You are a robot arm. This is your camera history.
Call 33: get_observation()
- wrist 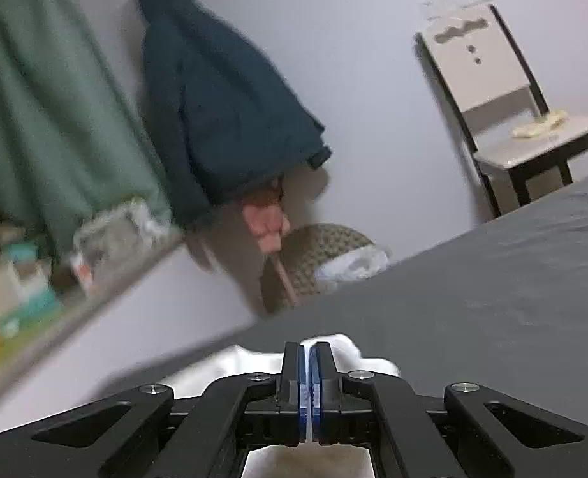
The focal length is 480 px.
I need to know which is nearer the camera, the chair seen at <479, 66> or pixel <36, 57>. Pixel <36, 57>
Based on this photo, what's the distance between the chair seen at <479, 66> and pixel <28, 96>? About 1.65 meters
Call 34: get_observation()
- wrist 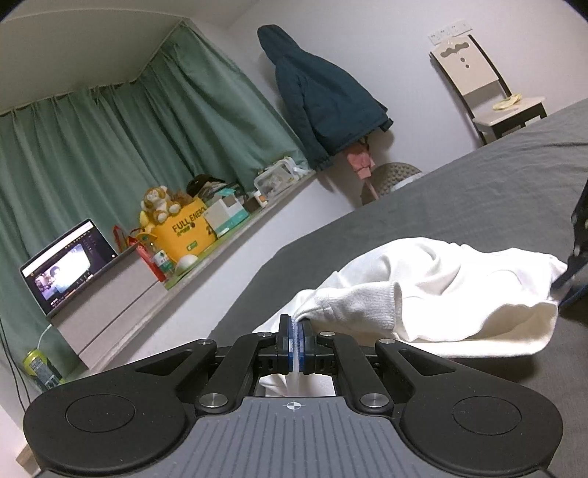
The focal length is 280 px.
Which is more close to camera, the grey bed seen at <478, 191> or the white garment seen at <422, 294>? The white garment
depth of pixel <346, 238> About 0.76 meters
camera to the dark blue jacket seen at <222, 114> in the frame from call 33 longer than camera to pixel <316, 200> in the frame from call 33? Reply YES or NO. NO
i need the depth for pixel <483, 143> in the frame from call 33 About 1.83 meters
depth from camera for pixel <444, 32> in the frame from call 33 About 1.73 meters
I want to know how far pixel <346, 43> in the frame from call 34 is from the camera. About 1.43 meters
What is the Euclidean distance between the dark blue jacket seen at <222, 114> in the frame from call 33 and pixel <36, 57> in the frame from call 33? About 0.66 meters
